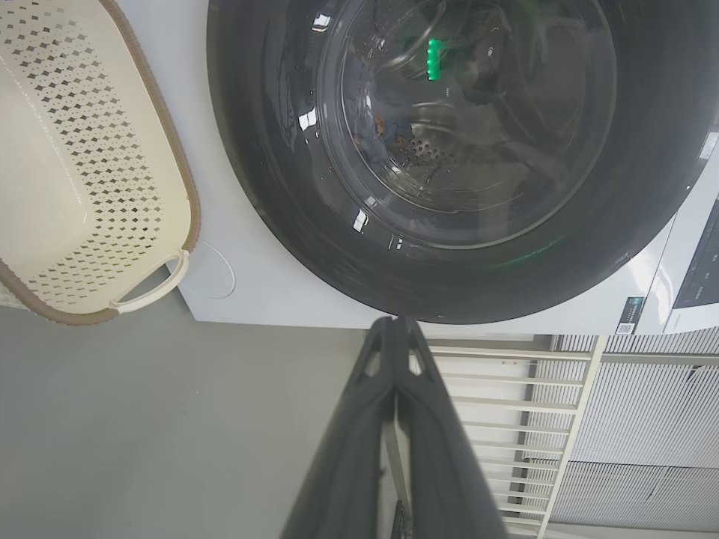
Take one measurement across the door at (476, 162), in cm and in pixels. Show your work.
Actual span ≈ 44.5 cm
Endpoints: (231, 162), (702, 162)
Span in the image = 702 - 231 = 471 px
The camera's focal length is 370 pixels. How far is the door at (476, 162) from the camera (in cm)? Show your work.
Distance from the camera = focal length · actual span / span in the image = 370 · 44.5 / 471 = 35.0 cm
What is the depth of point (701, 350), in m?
1.101
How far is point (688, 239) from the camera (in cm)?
39.4
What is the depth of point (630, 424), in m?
1.308
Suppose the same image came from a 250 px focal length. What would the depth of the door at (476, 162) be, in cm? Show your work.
Distance from the camera = focal length · actual span / span in the image = 250 · 44.5 / 471 = 23.6 cm
